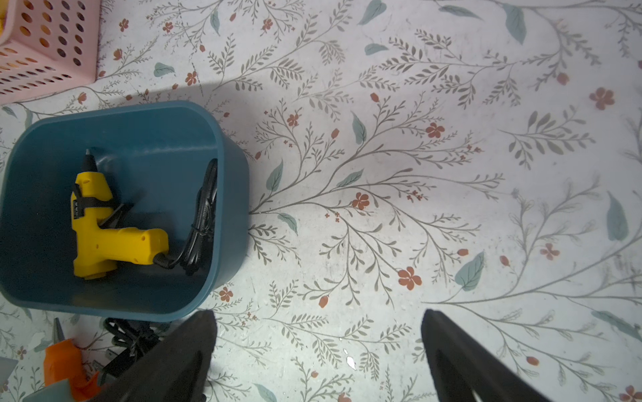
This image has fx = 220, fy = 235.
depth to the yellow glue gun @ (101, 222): 9.5in
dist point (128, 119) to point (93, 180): 3.7in
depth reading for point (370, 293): 8.1in
